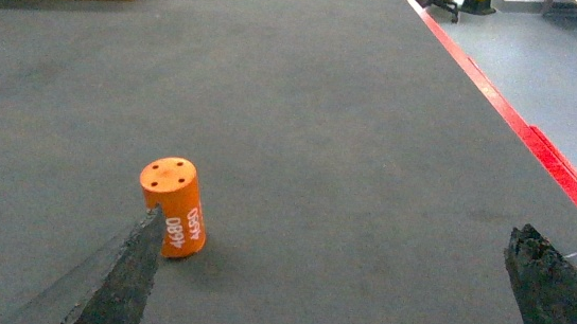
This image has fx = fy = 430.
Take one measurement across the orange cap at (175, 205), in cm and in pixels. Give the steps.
Physical span ≈ 8.8 cm
Endpoints: (163, 158), (189, 255)
Apparent span = sqrt((189 - 163)^2 + (255 - 158)^2) = 100 px
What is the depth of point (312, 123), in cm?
59.3
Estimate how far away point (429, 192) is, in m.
0.462
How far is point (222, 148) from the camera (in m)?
0.529
